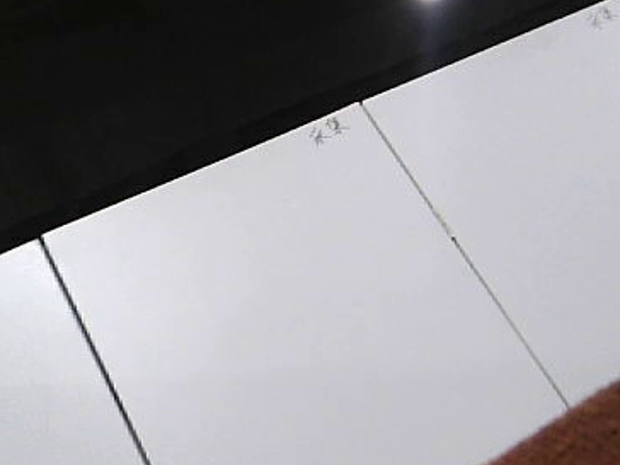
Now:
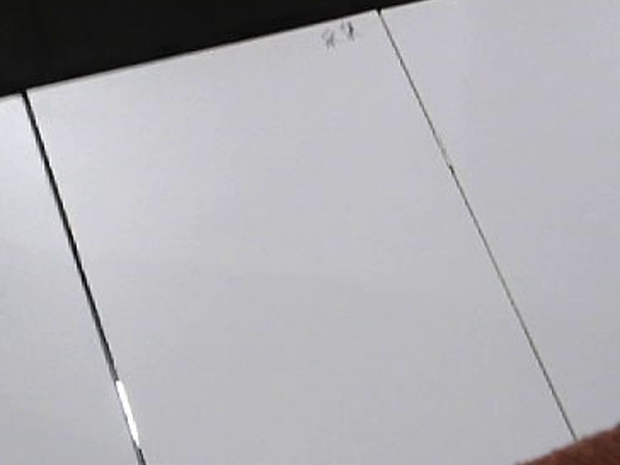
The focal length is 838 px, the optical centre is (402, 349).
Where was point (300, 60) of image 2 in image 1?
[293, 161]
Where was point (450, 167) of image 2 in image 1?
[452, 238]
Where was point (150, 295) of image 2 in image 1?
[183, 408]
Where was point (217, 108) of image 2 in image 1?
[221, 219]
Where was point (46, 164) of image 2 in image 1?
[69, 300]
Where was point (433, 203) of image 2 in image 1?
[440, 273]
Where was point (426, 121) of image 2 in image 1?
[421, 196]
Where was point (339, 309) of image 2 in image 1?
[366, 390]
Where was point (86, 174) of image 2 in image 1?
[107, 303]
